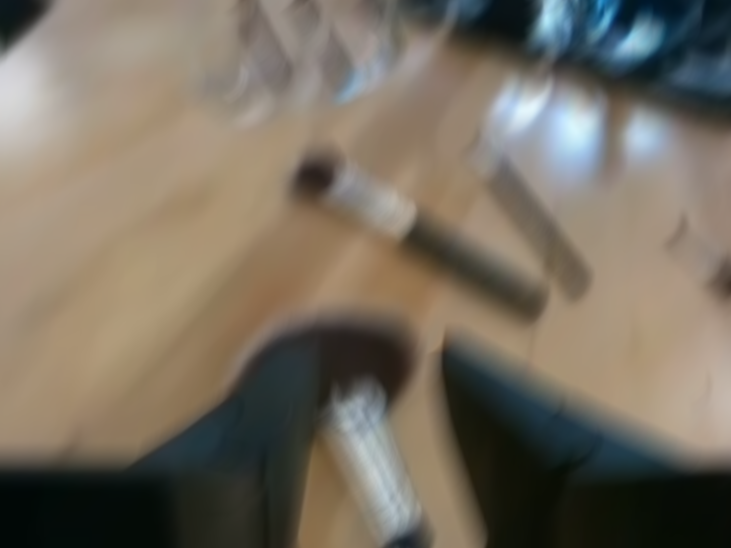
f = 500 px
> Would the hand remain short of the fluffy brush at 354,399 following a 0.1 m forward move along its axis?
no
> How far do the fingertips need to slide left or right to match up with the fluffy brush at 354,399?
0.003 m to the left
